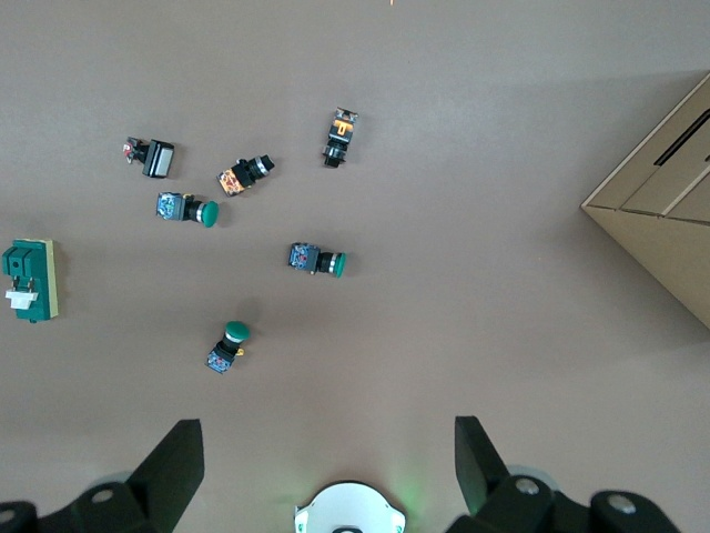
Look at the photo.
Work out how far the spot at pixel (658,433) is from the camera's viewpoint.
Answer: About 69.8 cm from the camera.
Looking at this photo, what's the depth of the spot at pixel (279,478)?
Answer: About 73.0 cm from the camera.
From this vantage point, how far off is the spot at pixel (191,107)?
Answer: The camera is 59.9 cm from the spot at pixel (191,107).
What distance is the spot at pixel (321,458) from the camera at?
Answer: It's about 71.9 cm away.
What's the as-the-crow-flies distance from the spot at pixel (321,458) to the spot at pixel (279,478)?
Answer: Just about 8.4 cm.
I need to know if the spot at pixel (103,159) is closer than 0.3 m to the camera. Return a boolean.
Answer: False
